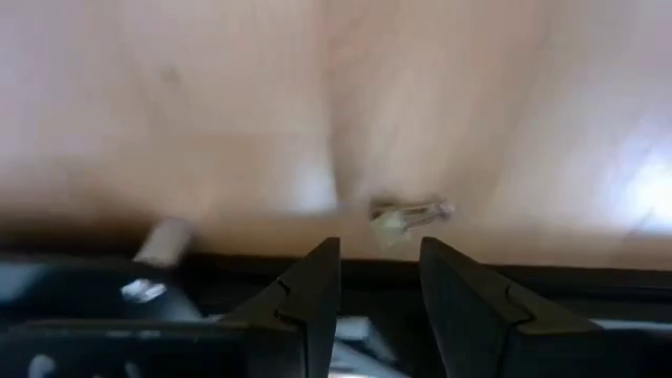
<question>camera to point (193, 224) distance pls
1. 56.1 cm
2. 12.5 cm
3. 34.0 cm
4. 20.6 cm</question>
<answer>2.</answer>
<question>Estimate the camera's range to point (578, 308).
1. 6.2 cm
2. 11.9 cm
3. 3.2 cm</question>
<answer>2.</answer>
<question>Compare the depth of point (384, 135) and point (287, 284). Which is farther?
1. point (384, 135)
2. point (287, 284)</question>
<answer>1.</answer>
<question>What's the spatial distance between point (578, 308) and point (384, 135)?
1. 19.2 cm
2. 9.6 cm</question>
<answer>2.</answer>
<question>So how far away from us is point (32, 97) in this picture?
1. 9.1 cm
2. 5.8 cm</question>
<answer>1.</answer>
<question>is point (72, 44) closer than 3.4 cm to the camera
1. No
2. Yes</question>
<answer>1.</answer>
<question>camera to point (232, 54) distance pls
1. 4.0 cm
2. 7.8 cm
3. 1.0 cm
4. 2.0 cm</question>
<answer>2.</answer>
